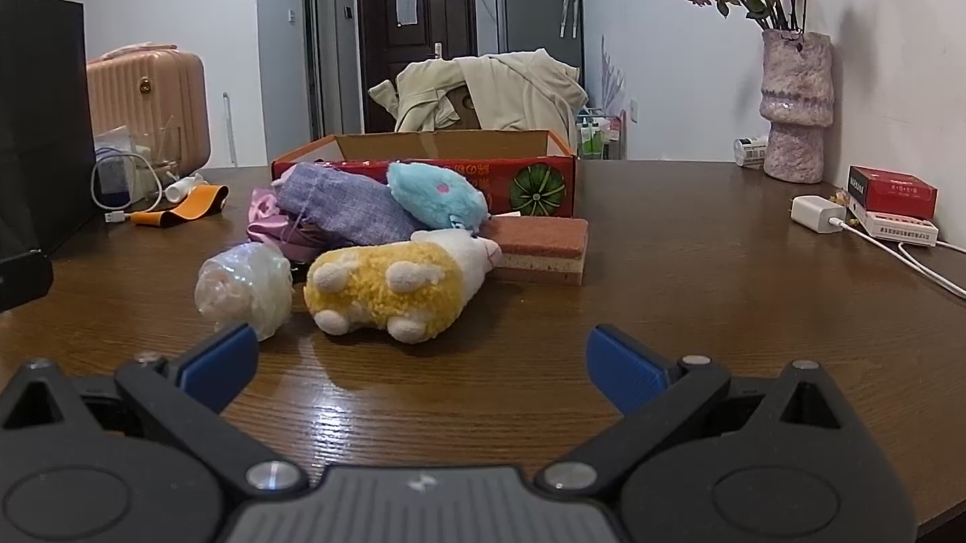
**If the blue plush near (437,194) and the pearly wrapped ball near (246,289) are sorted by x with reverse=True, which ends up last, the blue plush near (437,194) or the pearly wrapped ball near (246,289)?**
the pearly wrapped ball

**If columns are counted from the image's right edge, is the pearly wrapped ball near (246,289)'s column number minus the charger near (816,210)'s negative or positive?**
positive

**Scanning the picture left to right like English text, which would you reach first, the red-brown sponge near (545,244) or the yellow plush near (395,282)?**
the yellow plush

**An arrow drawn on the photo from the red-brown sponge near (545,244) to the yellow plush near (395,282) points which way horizontally, right or left?**
left

**Copying the photo's arrangement of the blue plush near (437,194) and the charger near (816,210) onto a shelf, which side would the charger near (816,210) occupy, right or left?**
right

